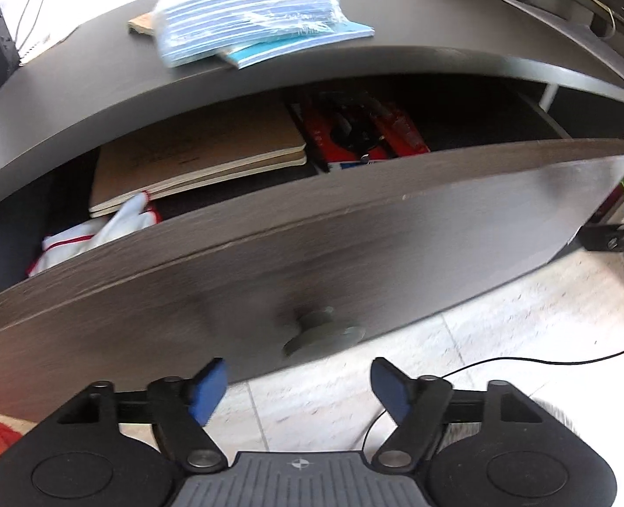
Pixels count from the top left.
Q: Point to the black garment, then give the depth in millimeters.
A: No black garment visible
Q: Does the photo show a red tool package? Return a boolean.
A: True
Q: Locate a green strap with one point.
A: Not found
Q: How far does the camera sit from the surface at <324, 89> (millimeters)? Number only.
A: 360
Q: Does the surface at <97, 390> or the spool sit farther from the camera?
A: Can't see any spool
